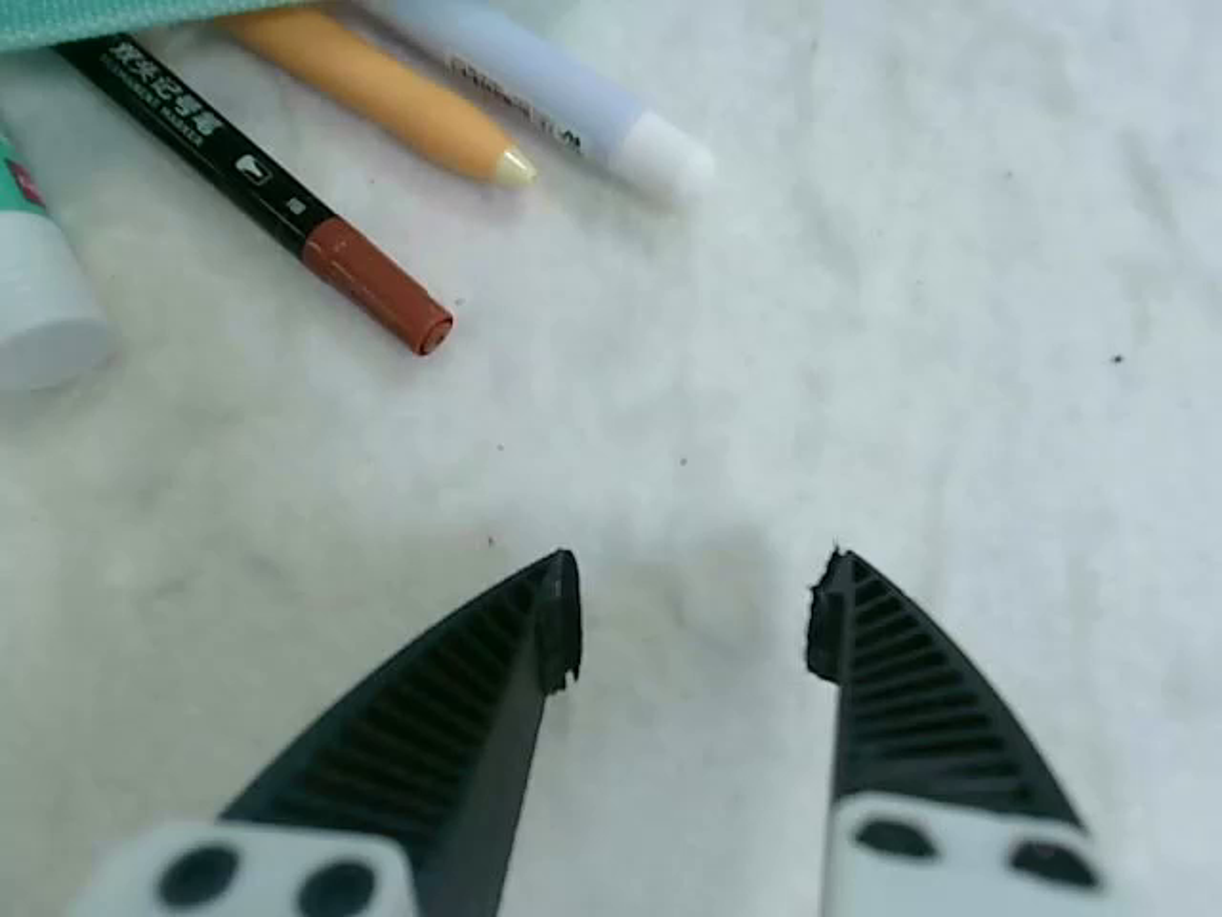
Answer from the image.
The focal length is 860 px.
depth reading for the brown cap at x=380, y=285	15 cm
depth reading for the orange pencil	16 cm
camera-to-white cap at x=661, y=159 distance	16 cm
